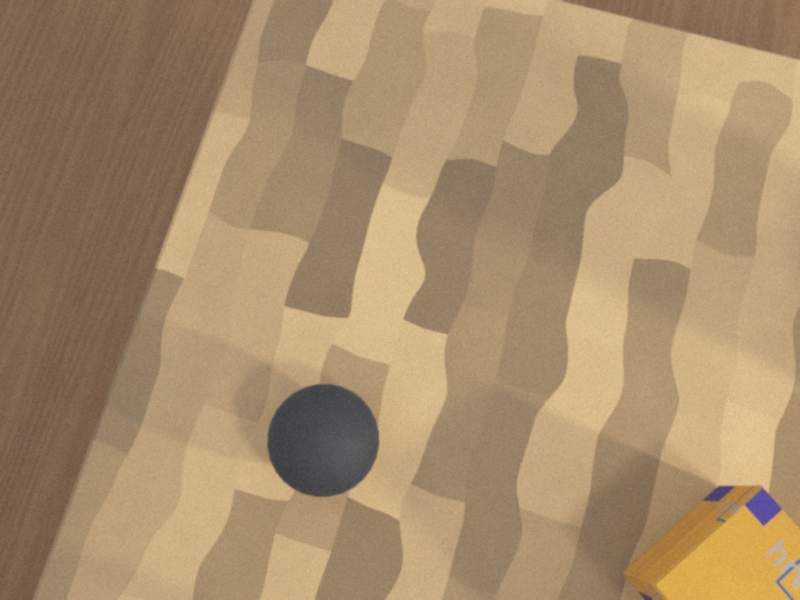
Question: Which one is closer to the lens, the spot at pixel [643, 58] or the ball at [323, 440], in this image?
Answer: the ball at [323, 440]

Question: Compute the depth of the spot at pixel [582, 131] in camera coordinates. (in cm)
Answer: around 33.3 cm

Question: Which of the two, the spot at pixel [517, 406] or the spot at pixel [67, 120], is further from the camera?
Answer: the spot at pixel [67, 120]

